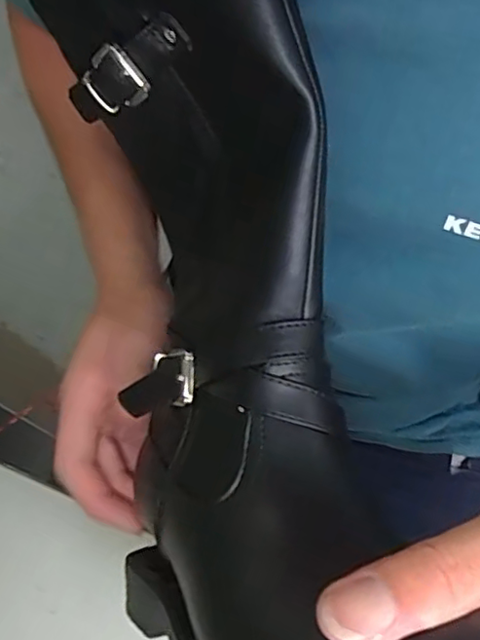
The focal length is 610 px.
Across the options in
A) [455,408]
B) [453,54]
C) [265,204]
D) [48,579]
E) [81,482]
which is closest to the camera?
[453,54]

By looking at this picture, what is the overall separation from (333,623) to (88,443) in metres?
0.209

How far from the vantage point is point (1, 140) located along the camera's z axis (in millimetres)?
1479

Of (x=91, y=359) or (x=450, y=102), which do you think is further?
(x=91, y=359)

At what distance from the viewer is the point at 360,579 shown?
164 millimetres

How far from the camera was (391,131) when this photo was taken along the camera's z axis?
9.57 inches

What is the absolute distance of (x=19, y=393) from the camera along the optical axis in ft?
4.016

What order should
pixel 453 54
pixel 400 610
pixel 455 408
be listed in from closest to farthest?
pixel 400 610
pixel 453 54
pixel 455 408

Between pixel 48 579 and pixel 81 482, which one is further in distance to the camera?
pixel 48 579

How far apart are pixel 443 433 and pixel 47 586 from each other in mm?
322

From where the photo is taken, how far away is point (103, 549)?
1.235ft

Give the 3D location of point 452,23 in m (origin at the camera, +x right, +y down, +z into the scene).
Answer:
(0.069, -0.095, 0.204)

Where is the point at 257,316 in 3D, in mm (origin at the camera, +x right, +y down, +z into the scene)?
(7, -1, 237)

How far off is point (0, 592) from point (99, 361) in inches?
5.97

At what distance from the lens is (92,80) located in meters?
0.259

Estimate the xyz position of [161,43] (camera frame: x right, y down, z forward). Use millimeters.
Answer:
(-28, -100, 232)

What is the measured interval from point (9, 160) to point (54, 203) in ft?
0.444

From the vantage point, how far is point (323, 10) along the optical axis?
213 mm

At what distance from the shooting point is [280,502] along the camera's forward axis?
219 mm

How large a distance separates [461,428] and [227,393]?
0.336m

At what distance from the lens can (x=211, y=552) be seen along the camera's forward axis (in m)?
0.218

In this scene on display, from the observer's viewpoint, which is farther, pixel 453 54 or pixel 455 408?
pixel 455 408

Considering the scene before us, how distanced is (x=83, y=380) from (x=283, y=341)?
0.151 m
